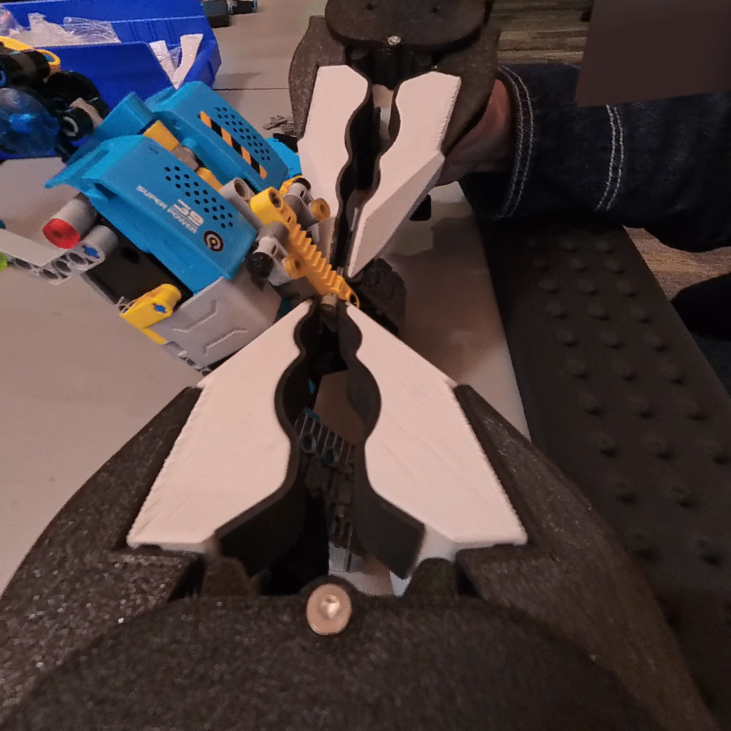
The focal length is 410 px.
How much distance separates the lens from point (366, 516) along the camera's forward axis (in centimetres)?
7.6

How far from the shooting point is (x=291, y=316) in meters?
0.119

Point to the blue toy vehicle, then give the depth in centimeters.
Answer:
(174, 196), 10.4 centimeters

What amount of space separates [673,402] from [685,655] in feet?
0.362

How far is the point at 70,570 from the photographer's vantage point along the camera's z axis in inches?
2.27

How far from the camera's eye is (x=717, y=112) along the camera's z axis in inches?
10.54

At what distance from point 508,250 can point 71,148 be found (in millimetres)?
263

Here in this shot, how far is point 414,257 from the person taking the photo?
0.315m

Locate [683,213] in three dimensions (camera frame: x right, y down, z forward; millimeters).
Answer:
(223, -110, 303)

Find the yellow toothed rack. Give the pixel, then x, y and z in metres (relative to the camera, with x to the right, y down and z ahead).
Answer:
(311, 251), at (-0.019, -0.040, 0.139)

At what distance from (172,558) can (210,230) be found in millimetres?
86

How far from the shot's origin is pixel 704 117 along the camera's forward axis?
0.879 ft

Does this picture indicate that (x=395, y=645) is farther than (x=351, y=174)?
No

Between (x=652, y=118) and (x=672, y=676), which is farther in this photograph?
(x=652, y=118)

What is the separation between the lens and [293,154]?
1.334ft

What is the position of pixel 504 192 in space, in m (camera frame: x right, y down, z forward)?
(0.097, -0.124, 0.291)

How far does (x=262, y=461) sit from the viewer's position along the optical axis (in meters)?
0.076

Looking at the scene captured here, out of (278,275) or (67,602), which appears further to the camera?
(278,275)

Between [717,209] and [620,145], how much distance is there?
0.095 metres
